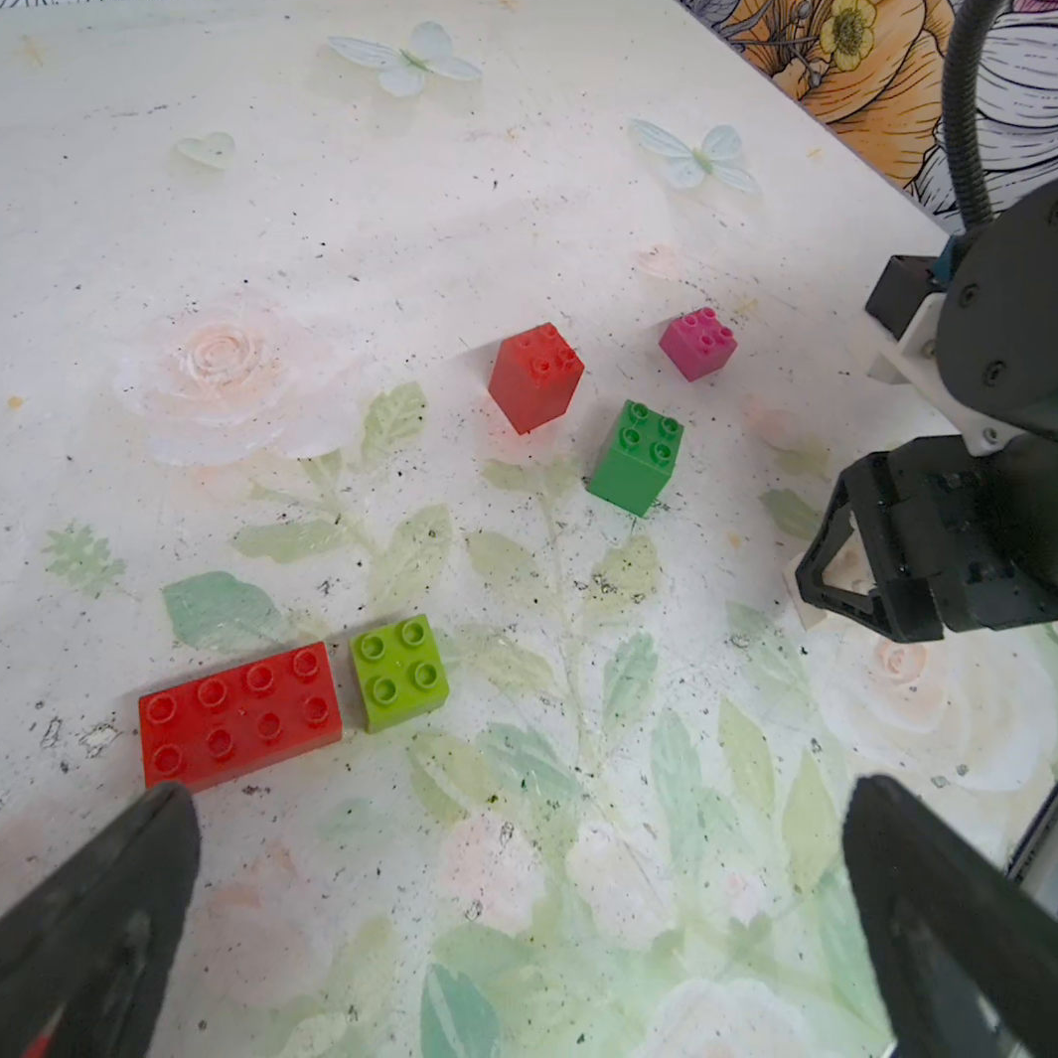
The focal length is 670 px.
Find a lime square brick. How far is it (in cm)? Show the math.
Position in the image: (395, 654)
Edges: (359, 686), (440, 659)
Size in pixels = √((440 - 359)² + (686 - 659)²) = 85 px
Actual size ≈ 3.0 cm
Depth = focal length × actual size / size in pixels = 670 × 3.0 / 85 = 23.6 cm
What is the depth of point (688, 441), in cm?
37.2
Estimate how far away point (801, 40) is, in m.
0.68
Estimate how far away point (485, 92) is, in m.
0.52
